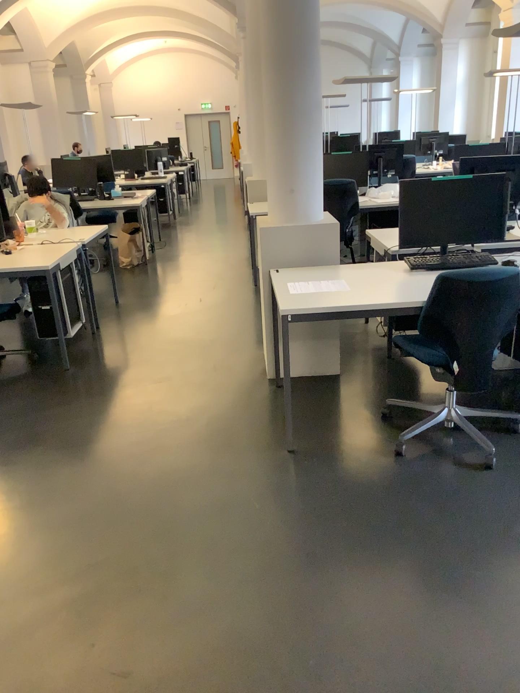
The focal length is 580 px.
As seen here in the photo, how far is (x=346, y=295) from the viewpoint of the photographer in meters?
2.73

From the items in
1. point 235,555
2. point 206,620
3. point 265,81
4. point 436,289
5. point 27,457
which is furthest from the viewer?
point 265,81

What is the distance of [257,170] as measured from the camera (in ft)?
11.2

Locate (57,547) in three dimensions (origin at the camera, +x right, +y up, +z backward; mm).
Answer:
(-783, -807, -2240)

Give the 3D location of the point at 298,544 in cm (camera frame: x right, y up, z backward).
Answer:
(15, -77, -217)

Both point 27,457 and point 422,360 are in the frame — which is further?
point 27,457

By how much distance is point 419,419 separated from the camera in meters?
2.97

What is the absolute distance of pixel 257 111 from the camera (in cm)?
329

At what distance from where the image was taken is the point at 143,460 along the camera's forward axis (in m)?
2.81

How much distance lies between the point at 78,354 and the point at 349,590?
289 cm

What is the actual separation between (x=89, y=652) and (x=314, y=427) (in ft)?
5.17

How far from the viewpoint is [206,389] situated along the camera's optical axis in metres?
3.55

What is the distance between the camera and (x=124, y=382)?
12.2ft

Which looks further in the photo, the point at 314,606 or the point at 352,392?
the point at 352,392

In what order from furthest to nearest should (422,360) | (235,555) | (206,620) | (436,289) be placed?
(422,360), (436,289), (235,555), (206,620)

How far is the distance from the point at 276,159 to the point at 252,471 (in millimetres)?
1800

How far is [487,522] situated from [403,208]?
1689mm

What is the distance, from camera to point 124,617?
1.89 metres

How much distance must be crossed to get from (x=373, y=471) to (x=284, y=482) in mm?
411

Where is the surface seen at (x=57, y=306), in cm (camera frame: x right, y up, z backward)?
(-140, 23, -401)

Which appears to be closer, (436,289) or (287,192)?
(436,289)

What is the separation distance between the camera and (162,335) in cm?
450

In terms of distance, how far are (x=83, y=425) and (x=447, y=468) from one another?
1909 millimetres
